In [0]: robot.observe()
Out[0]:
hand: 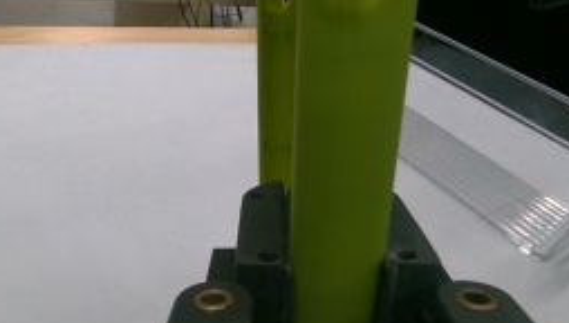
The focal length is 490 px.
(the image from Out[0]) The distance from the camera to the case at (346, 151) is 6 cm.
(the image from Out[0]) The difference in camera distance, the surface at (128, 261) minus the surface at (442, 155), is -16 cm.
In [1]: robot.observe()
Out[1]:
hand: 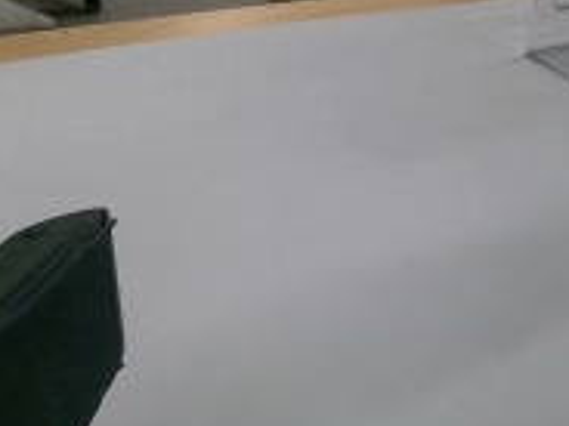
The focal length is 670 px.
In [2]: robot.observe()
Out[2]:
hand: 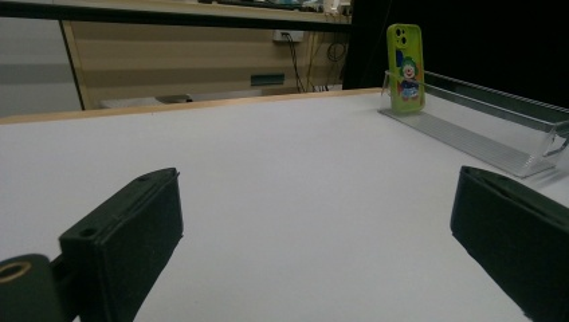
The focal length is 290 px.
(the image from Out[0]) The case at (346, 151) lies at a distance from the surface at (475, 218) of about 30 cm.
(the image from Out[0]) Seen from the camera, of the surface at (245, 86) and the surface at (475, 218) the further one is the surface at (245, 86).
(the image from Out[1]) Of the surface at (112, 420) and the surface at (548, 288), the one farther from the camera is the surface at (548, 288).
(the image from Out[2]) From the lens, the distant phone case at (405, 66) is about 51 cm away.
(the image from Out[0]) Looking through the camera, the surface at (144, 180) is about 27 cm away.
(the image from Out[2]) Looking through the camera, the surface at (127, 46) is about 127 cm away.
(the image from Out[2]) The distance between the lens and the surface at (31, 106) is 118 cm.
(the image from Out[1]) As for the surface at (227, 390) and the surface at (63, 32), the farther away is the surface at (63, 32).
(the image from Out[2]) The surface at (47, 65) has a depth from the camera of 114 cm.
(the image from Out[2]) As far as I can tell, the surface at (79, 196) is 25 cm from the camera.
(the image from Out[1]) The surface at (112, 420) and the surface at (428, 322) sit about 11 cm from each other.
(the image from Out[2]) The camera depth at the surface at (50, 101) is 120 cm.
